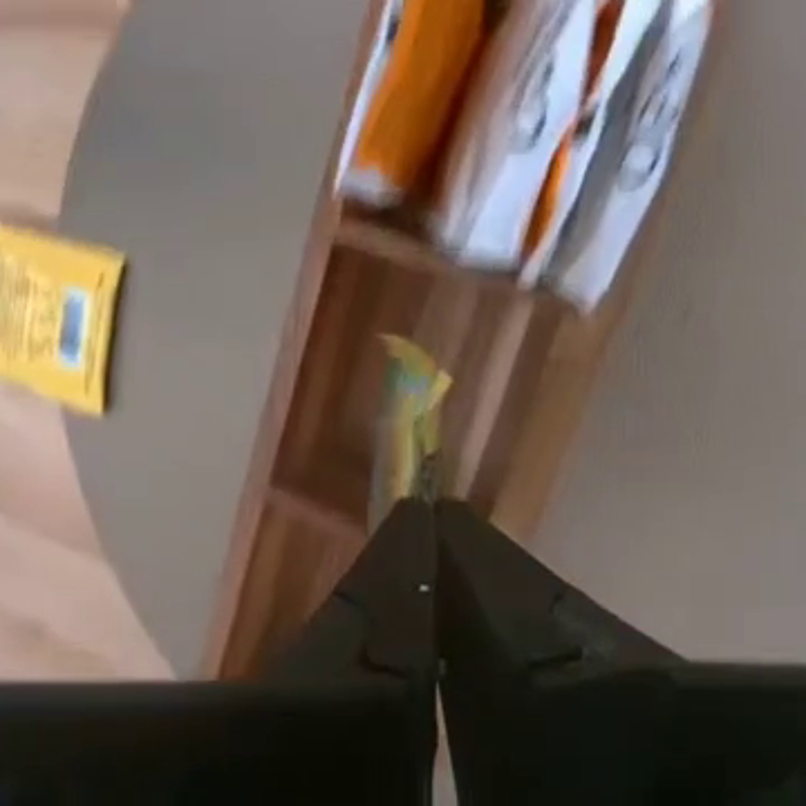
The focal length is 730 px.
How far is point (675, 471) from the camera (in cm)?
21.0
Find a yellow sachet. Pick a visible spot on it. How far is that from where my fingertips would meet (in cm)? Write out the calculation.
Where the fingertips would meet: at (432, 530), depth ≈ 10.9 cm
Yellow sachet: at (50, 301), depth ≈ 29.1 cm
Forward = object depth − fingertip depth = 29.1 − 10.9 = 18.2 cm
Right of the fingertips ≈ -13.6 cm
Down from the fingertips ≈ -6.1 cm
Straight-line distance = √(forward² + right² + down²) = √(18.2² + (-13.6)² + (-6.1)²) = 23.5 cm
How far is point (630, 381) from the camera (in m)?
0.211
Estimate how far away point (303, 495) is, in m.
0.210
